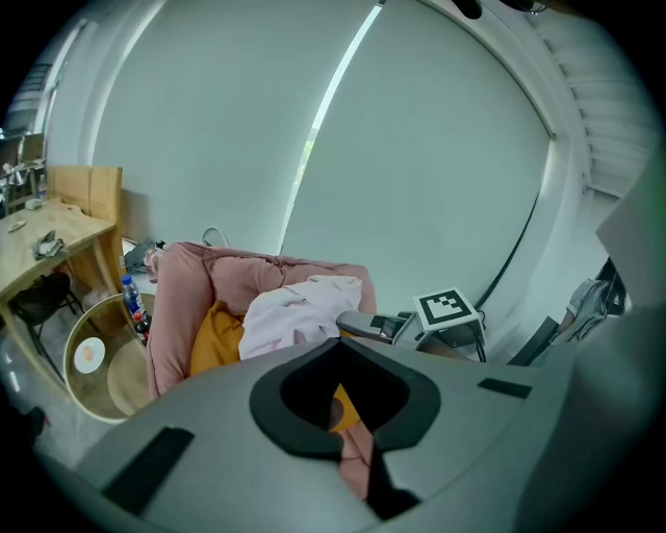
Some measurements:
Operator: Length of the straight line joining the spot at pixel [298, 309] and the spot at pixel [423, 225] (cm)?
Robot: Around 76.9 centimetres.
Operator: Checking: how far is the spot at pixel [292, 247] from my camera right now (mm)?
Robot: Close to 734 millimetres.
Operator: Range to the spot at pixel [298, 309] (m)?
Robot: Depth: 0.292 metres.
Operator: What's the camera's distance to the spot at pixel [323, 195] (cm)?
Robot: About 64.1 centimetres.
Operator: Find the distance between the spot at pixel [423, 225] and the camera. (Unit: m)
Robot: About 0.756 metres.
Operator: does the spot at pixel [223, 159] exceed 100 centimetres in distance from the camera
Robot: No
